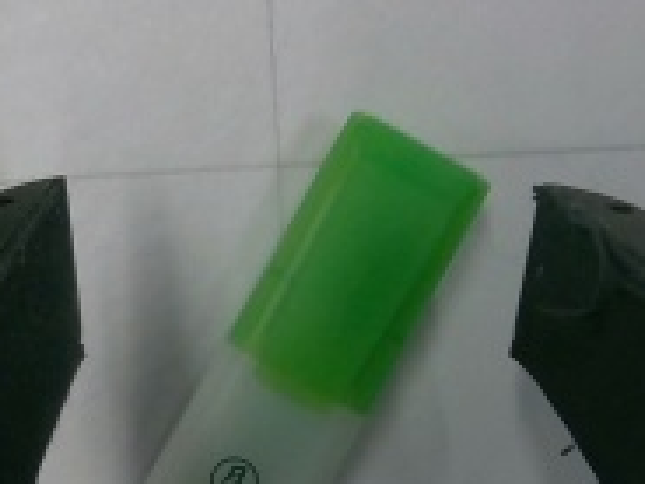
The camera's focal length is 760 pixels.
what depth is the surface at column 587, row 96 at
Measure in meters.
0.133

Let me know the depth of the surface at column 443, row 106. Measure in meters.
0.131

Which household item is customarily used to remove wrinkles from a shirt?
A clothes iron

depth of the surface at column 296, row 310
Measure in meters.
0.112

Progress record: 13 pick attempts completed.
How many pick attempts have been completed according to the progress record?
The progress record states that 13 pick attempts have been completed.

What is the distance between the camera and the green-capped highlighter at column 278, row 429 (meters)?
0.110

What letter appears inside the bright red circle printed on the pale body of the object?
The printed circle on the pale body is dark rather than bright red, and it contains what resembles a letter B or R.

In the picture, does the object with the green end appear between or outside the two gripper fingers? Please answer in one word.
Between

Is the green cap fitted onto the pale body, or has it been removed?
The green cap is fitted onto the pale body.

